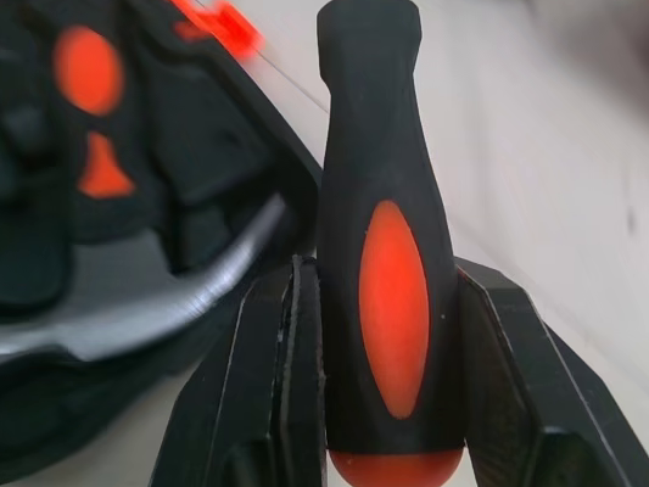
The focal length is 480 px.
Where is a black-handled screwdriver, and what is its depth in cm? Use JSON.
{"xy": [396, 416], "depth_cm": 7.3}
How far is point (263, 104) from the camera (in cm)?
18.7
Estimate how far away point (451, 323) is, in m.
0.08
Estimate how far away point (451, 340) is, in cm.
7.8
